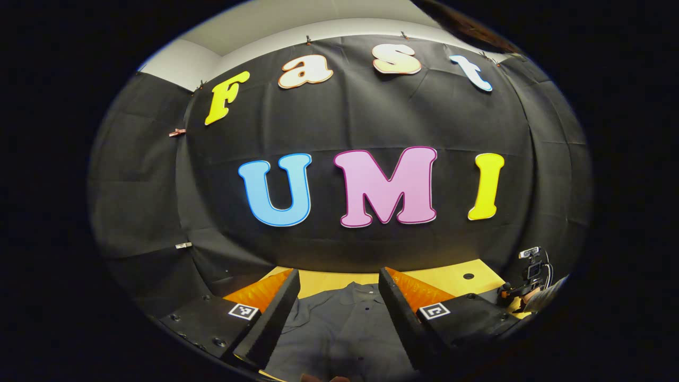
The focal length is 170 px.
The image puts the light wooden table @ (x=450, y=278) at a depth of 54.9 centimetres.
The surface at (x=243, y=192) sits 68.1 centimetres from the camera.
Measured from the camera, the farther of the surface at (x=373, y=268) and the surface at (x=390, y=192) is the surface at (x=373, y=268).
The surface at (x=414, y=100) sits 48.2 centimetres from the camera.
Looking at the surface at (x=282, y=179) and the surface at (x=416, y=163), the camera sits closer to the surface at (x=416, y=163).
